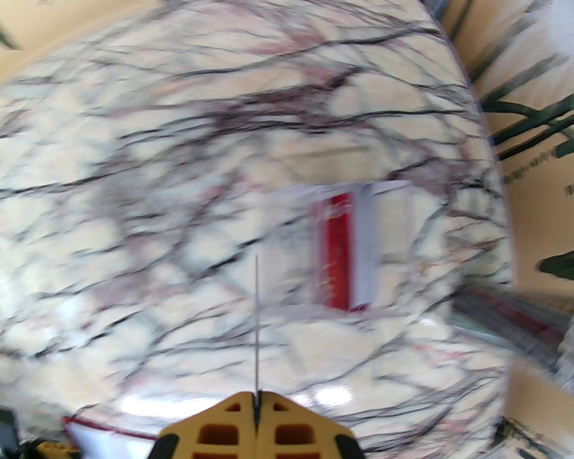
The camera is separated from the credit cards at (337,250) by 21 cm.
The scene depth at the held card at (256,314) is 27 cm.
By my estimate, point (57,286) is 28 cm from the camera.
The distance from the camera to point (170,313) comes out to 27 cm.
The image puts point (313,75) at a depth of 28 cm.
